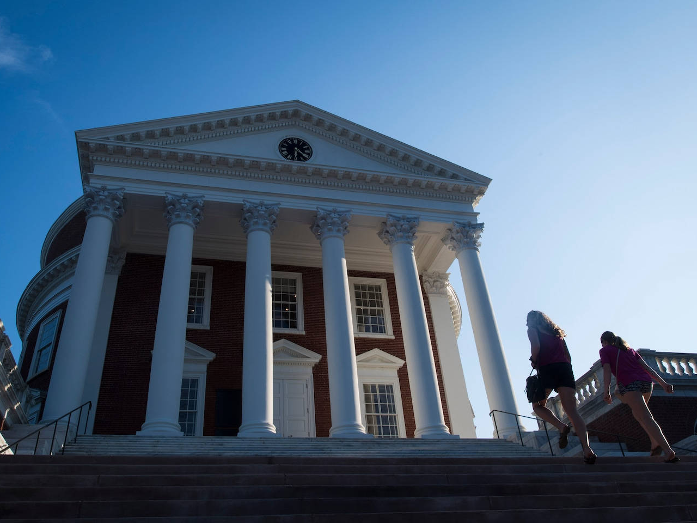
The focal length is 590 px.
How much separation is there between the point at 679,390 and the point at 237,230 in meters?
16.8

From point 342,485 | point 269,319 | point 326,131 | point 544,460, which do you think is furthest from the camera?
point 326,131

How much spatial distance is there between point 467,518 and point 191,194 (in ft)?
54.1

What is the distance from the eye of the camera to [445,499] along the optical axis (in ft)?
23.9

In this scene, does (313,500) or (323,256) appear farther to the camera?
(323,256)

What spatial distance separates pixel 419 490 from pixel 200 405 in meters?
15.4

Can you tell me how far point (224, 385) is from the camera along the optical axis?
2237 cm

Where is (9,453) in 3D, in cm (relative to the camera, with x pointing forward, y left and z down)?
(1187, 683, 387)

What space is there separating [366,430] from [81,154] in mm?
14369

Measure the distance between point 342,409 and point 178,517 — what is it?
1149 centimetres

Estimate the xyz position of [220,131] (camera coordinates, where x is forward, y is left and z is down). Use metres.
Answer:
(21.82, 4.74, -4.80)

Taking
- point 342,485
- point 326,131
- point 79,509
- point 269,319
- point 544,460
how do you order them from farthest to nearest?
1. point 326,131
2. point 269,319
3. point 544,460
4. point 342,485
5. point 79,509

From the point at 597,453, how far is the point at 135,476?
11394mm

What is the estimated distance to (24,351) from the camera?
27.5 metres

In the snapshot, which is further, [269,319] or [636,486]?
[269,319]

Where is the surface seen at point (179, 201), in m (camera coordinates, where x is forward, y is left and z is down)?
(20.09, 5.74, -2.03)

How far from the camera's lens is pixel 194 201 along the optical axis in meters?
20.2

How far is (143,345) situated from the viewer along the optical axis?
2249cm

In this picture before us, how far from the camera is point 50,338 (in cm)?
2484

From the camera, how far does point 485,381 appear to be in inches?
774

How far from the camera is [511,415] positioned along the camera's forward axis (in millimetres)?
18232

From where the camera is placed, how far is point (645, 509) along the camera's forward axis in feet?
23.2

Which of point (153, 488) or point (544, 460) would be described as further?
point (544, 460)
